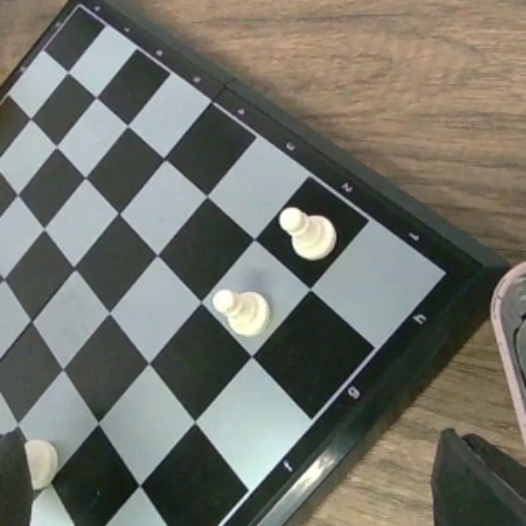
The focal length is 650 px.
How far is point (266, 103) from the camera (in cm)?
26.4
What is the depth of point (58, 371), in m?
0.27
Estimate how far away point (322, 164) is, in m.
0.24
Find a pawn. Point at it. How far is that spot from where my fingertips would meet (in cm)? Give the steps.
Where the fingertips would meet: pixel (230, 474), depth ≈ 9.5 cm
Pawn: pixel (312, 233), depth ≈ 22.1 cm
Ahead = object depth − fingertip depth = 22.1 − 9.5 = 12.6 cm
Right of the fingertips ≈ 3.0 cm
Down from the fingertips ≈ -3.7 cm
Straight-line distance = √(ahead² + right² + down²) = √(12.6² + 3.0² + (-3.7)²) = 13.5 cm
